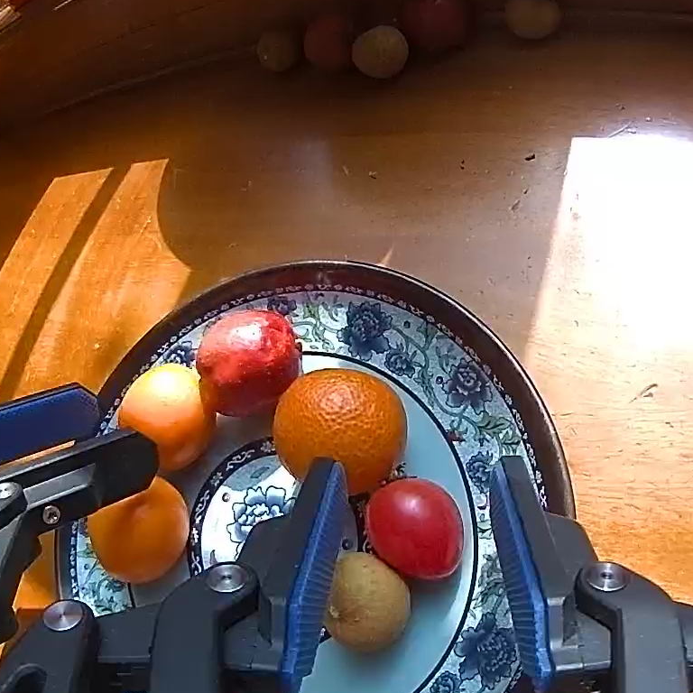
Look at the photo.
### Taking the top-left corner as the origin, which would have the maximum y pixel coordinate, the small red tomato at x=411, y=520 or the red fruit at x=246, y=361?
the small red tomato

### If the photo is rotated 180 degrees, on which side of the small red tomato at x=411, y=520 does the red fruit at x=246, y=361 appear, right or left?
right

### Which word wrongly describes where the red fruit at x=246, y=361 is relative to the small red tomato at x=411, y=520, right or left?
right

